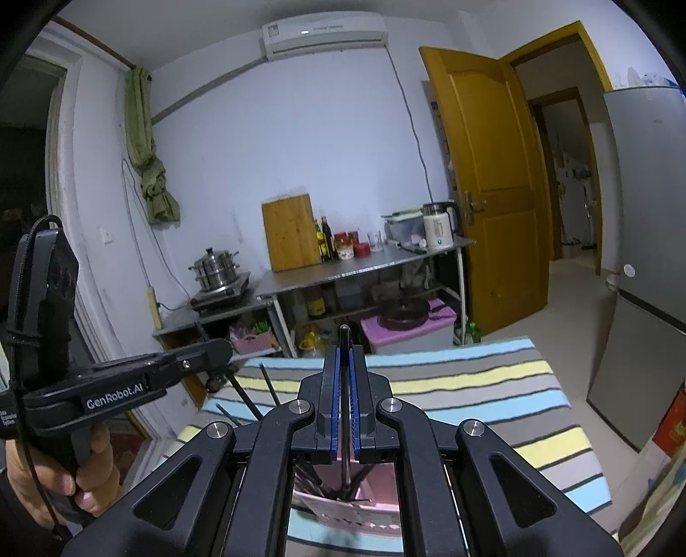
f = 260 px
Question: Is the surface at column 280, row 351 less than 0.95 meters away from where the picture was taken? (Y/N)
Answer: N

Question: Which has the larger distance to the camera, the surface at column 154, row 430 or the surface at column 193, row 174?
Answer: The surface at column 193, row 174

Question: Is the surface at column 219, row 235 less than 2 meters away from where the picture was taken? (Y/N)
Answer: Y

